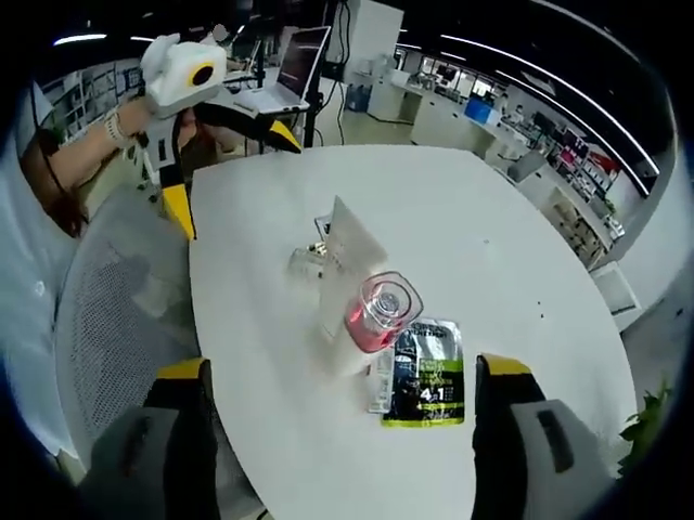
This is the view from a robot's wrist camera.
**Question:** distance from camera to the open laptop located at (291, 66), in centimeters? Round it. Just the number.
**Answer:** 52

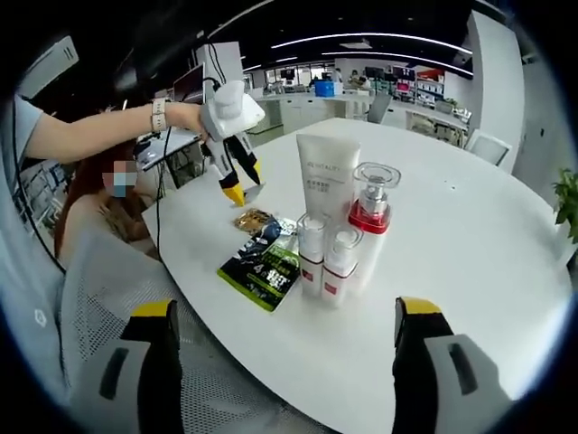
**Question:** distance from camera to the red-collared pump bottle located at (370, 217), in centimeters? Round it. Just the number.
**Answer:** 15

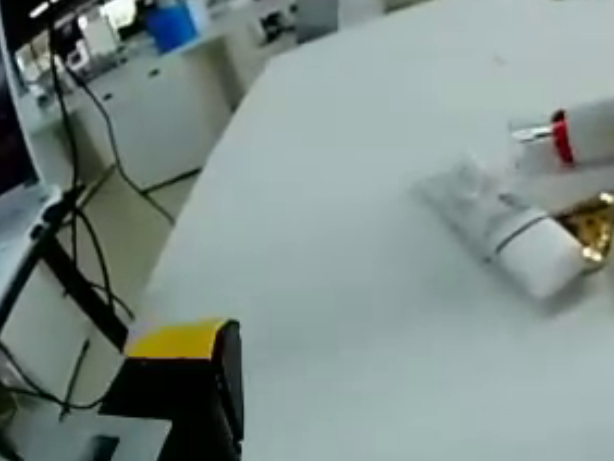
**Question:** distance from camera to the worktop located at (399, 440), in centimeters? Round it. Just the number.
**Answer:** 22

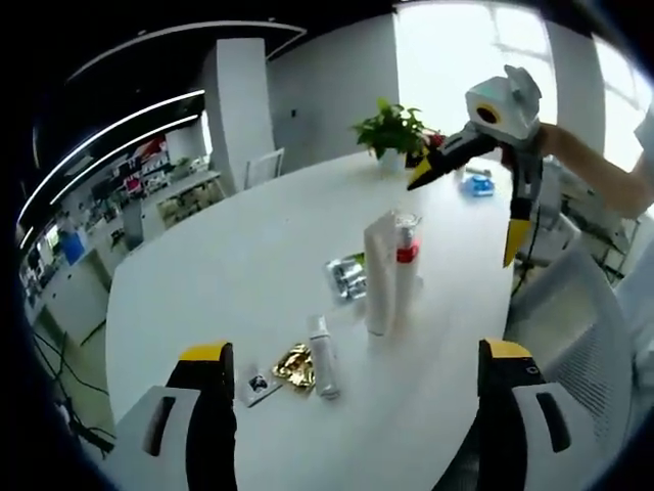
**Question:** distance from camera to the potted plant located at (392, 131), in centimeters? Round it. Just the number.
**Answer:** 86

